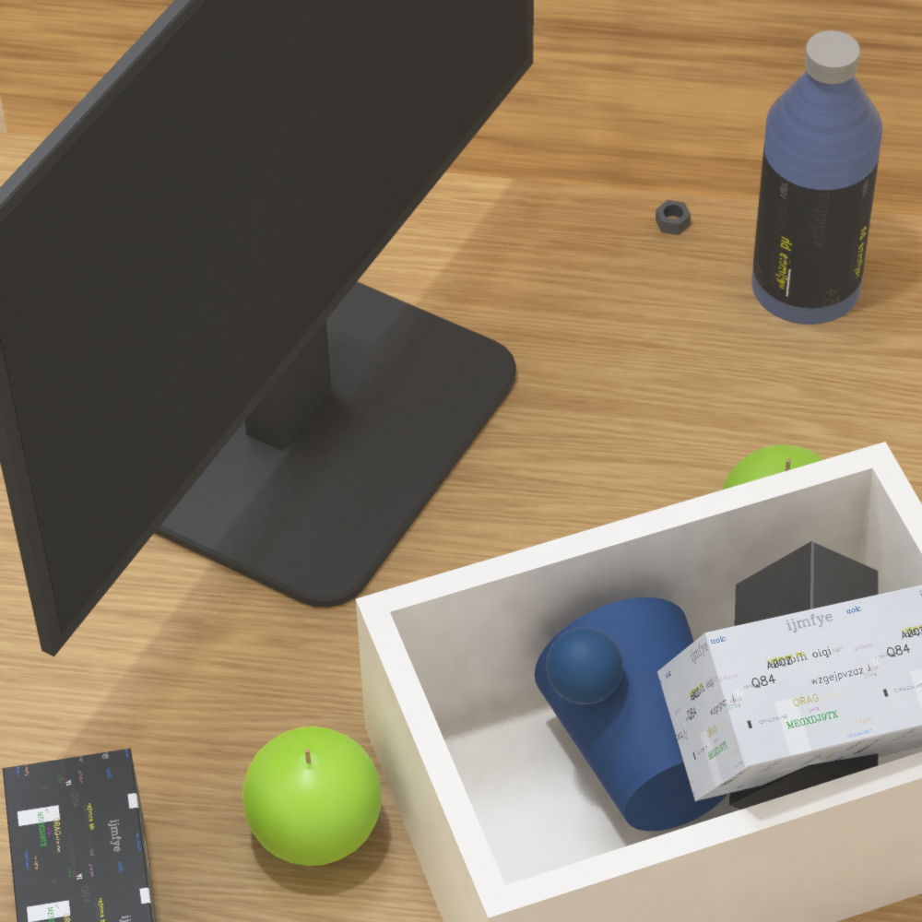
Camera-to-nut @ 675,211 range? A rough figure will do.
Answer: Looking through the camera, the nut @ 675,211 is about 1.8 m away.
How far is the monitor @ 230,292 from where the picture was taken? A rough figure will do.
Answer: From the viewpoint of this photo, the monitor @ 230,292 is 1.6 m away.
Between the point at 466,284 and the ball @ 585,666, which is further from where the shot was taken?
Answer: Comparing how far the ball @ 585,666 and the point at 466,284 are from the camera, the farther is the point at 466,284.
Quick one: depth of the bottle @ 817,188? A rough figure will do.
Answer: From the lens, the bottle @ 817,188 is about 1.7 m away.
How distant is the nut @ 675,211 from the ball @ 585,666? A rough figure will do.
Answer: From the ball @ 585,666 to the nut @ 675,211 it is 0.4 m.
